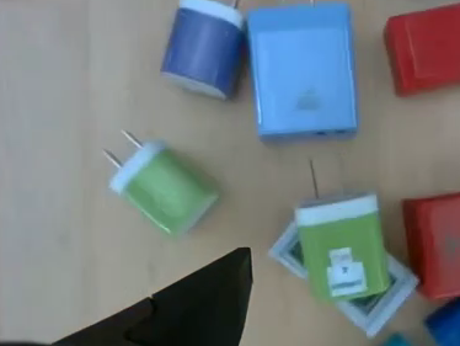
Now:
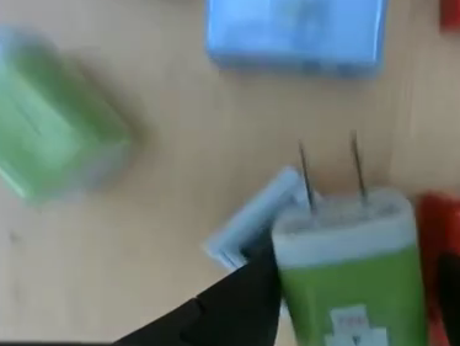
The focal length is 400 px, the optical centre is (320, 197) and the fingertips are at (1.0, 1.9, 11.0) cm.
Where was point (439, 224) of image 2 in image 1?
[411, 216]
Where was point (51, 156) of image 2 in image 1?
[178, 209]
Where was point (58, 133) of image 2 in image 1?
[181, 195]
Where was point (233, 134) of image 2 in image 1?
[277, 182]
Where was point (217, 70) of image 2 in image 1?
[263, 145]
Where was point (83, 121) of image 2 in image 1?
[193, 187]
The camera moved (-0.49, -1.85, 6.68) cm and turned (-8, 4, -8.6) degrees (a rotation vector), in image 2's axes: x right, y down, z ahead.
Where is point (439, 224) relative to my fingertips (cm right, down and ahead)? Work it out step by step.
Match in image 1: (411, 216)
Lens distortion: small
Without the rotation = (411, 216) rotated by (8, -4, 8.6) degrees = (383, 172)
Disparity in x = 383 − 439 = -56 px
Pixels from centre = 383 − 320 = 63 px
Depth = (focal length × move right − pixels from centre × move ahead) / disparity = (400 × (-0.49) − 63 × 6.68) / (-56) = (-196 − 420.84) / (-56) = -616.84 / (-56) = 11.0 cm
Right of the camera = (x − centre x) × depth / focal length = (439 − 320) × 11.0 / 400 = 3.3 cm
Down from the camera = (y − centre y) × depth / focal length = (224 − 197) × 11.0 / 400 = 0.7 cm
Offset = (right, down, depth) − fingertips = (3.3, 0.7, 11.0) − (1.0, 1.9, 11.0) = (2.3, -1.2, 0.0) cm
If I closed now, would that point be between the fingertips? maybe
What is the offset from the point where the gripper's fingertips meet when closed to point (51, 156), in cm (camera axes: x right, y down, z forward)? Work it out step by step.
Match in image 1: (178, 209)
Lens distortion: small
Without the rotation = (178, 209) rotated by (8, -4, 8.6) degrees = (148, 128)
Disparity in x = 148 − 51 = 97 px
Pixels from centre = 148 − 320 = -172 px
Depth = (focal length × move right − pixels from centre × move ahead) / disparity = (400 × (-0.49) − (-172) × 6.68) / 97 = (-196 − (-1148.96)) / 97 = 952.96 / 97 = 9.8 cm
Right of the camera = (x − centre x) × depth / focal length = (51 − 320) × 9.8 / 400 = -6.6 cm
Down from the camera = (y − centre y) × depth / focal length = (156 − 197) × 9.8 / 400 = -1.0 cm
Offset = (right, down, depth) − fingertips = (-6.6, -1.0, 9.8) − (1.0, 1.9, 11.0) = (-7.6, -2.9, -1.2) cm
If I closed now, would that point be between the fingertips? no
